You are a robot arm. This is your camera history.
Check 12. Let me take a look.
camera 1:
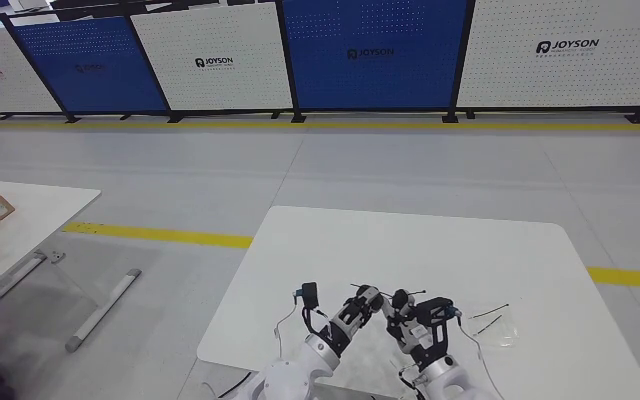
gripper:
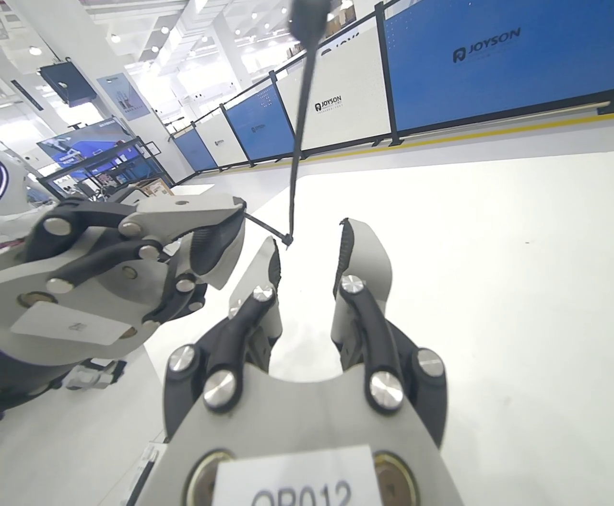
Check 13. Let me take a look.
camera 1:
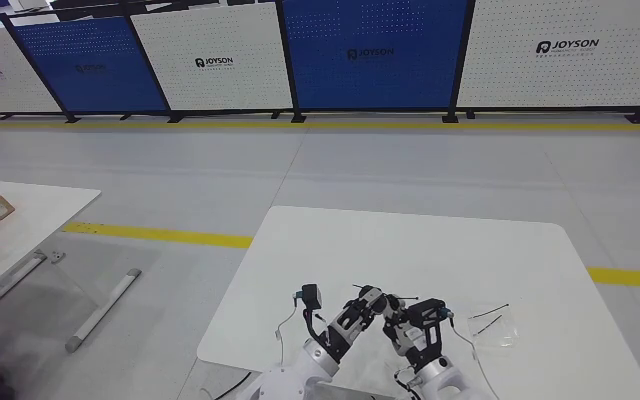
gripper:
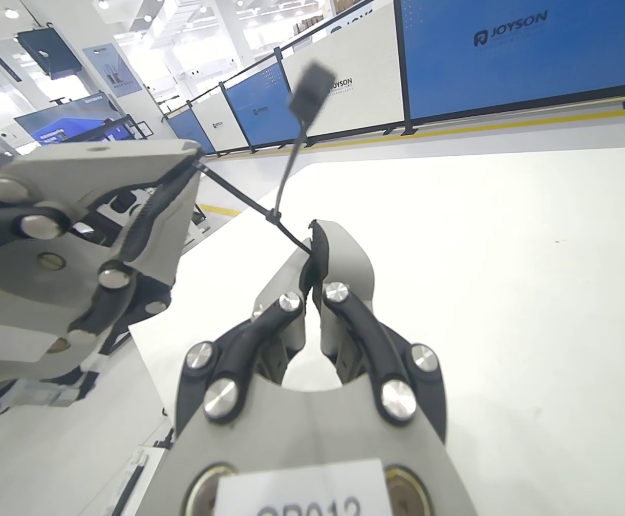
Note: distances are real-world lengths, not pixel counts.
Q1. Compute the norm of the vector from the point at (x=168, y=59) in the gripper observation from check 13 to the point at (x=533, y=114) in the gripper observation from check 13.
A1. 559.4 centimeters

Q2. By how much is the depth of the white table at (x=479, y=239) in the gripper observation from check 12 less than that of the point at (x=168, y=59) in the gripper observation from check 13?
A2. 377.0 centimeters

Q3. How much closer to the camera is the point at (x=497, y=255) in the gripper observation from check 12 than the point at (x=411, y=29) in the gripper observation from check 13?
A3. 110.7 centimeters

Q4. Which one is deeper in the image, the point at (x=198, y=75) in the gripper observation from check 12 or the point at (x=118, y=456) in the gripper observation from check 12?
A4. The point at (x=198, y=75) in the gripper observation from check 12

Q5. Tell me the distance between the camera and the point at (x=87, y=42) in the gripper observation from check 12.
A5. 262.0 centimeters

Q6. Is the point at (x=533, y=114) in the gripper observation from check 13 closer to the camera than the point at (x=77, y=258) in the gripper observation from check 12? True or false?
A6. False

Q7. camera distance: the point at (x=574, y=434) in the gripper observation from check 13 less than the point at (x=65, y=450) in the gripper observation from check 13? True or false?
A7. True

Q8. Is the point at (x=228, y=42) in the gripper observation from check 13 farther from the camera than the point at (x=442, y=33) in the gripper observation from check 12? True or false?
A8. True

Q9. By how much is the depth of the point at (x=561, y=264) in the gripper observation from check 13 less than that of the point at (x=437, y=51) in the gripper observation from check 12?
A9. 127.1 centimeters

